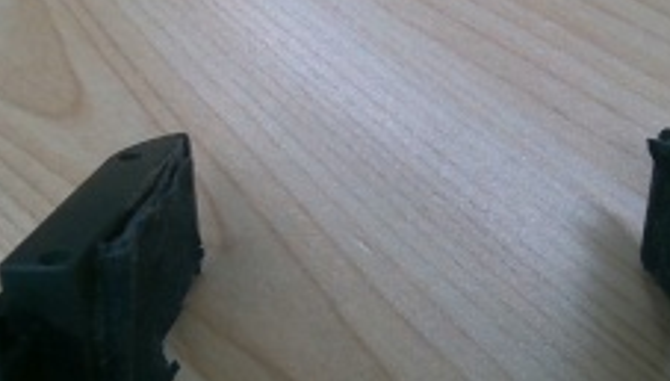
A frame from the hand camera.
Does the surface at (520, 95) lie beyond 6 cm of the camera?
yes

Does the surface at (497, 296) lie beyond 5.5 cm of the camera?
yes

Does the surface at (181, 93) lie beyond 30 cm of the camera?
no

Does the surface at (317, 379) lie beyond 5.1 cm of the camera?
yes

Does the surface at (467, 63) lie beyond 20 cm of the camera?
no

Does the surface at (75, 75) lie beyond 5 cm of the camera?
yes

